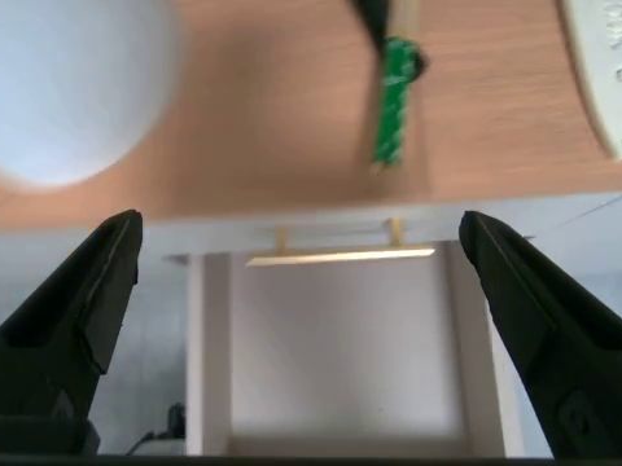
From the surface at x=279, y=378, how far is the utensil at pixel x=388, y=97? In centimetres, please. Roughly is fine. Number only.
Answer:
46
Give an estimate of the distance between the surface at x=307, y=100 and the spoon at pixel x=618, y=65. In centimetres, please. Roughly is fine. Number only.
Answer:
16
Which of the spoon at pixel x=618, y=65 and the surface at x=163, y=329 is the camera farther from?
Answer:
surface at x=163, y=329
is the utensil at pixel x=388, y=97 further away than 10 centimetres from cam
(Y/N)
Answer:
Y
which one closer to camera, the surface at x=603, y=80 or the surface at x=535, y=307?
Answer:
surface at x=535, y=307
Guess how far the surface at x=307, y=100 is from the lens. In centimetres, please. Roughly is fine. Number only.
Answer:
25
